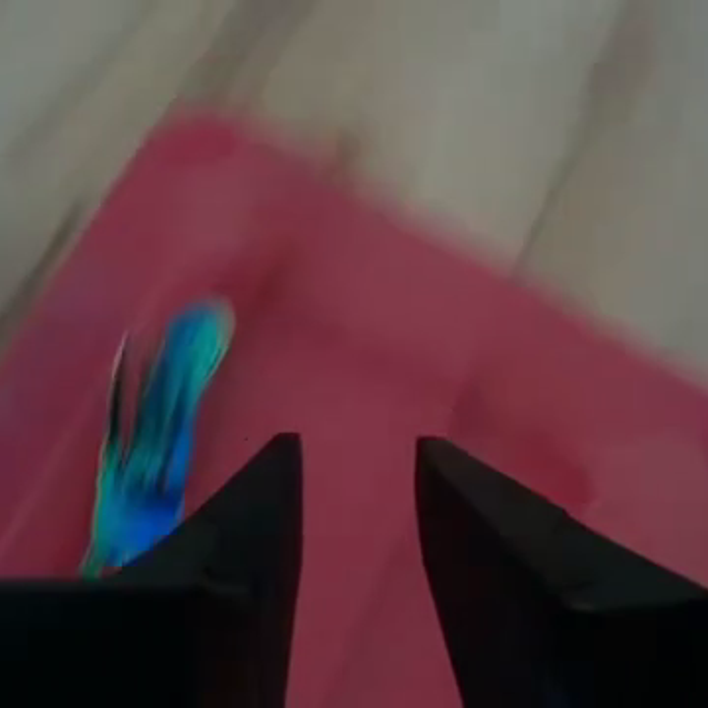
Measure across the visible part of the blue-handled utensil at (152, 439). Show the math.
Physical size ≈ 2.7 cm
Opposite edges: (106, 427), (190, 449)
Size in the image = √((190 - 106)² + (449 - 427)²) = 87 px
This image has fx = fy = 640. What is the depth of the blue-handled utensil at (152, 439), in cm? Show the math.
Depth = focal length · physical size / size in the image = 640 · 2.7 / 87 = 19.9 cm
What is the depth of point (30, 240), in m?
0.207
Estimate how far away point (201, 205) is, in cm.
22.0
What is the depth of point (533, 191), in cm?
24.9
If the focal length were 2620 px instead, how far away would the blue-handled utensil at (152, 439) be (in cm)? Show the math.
Depth = focal length · physical size / size in the image = 2620 · 2.7 / 87 = 81.3 cm
